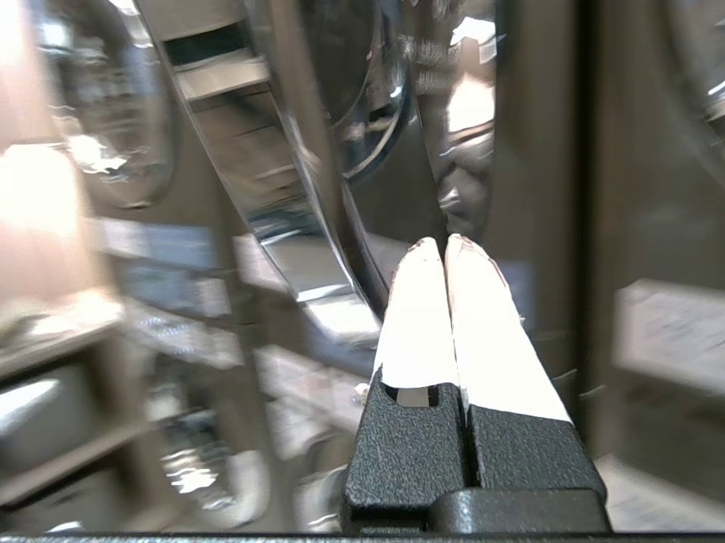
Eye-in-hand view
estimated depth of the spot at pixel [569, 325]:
60.1 cm
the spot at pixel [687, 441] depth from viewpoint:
48.9 cm
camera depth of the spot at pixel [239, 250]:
97.6 cm
